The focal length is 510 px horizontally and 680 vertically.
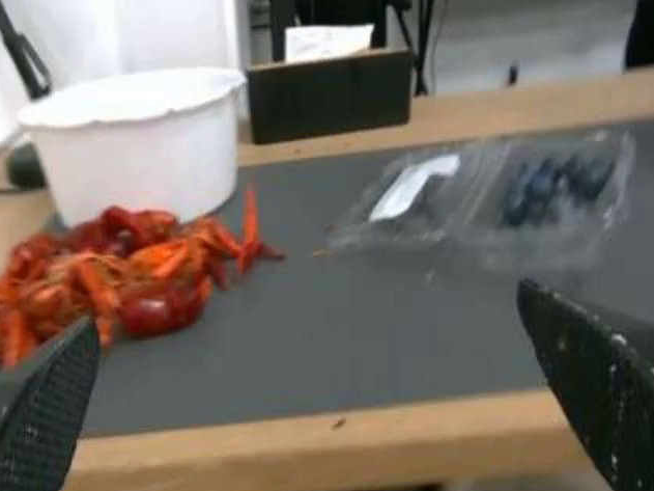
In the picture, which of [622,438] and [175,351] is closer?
[622,438]

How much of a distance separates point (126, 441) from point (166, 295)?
9.2 cm

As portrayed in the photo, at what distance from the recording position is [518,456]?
254 mm

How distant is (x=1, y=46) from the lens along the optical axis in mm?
761

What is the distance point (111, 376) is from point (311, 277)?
15.4 cm

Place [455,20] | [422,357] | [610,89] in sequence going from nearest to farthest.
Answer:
[422,357], [610,89], [455,20]

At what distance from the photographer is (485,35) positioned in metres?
3.094

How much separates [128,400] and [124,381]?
1.6 cm

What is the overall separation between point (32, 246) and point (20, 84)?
1.739 ft

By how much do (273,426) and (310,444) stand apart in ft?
0.072

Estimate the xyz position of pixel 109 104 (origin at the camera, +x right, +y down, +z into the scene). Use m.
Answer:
(-0.255, -0.125, 0.570)

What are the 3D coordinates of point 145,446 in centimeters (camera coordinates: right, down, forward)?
(-9.3, 7.8, 24.7)

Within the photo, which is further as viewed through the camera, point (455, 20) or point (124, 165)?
point (455, 20)

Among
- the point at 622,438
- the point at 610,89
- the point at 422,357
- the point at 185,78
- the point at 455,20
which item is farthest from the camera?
the point at 455,20

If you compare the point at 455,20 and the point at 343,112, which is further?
the point at 455,20

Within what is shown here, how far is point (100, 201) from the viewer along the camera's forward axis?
0.436 m

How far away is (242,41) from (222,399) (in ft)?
2.116

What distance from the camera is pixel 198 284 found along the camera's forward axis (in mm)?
341

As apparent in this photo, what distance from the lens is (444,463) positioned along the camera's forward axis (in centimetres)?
25.2

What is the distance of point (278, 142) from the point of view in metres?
0.711

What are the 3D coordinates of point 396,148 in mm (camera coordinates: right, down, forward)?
(83, -88, 642)

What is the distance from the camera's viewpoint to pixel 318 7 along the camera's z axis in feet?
9.151

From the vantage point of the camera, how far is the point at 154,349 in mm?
313
